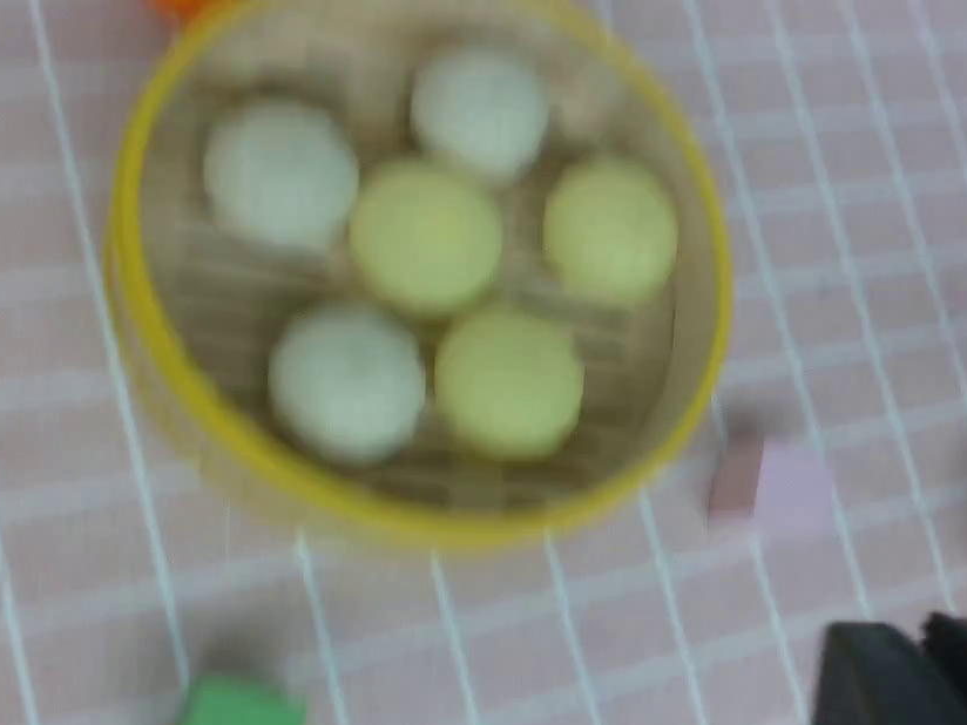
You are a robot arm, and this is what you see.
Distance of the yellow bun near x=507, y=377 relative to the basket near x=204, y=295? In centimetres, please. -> 10.1 cm.
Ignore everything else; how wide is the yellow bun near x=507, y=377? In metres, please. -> 0.050 m.
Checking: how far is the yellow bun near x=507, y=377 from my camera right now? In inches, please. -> 13.4 in.
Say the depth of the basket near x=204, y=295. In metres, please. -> 0.342 m.
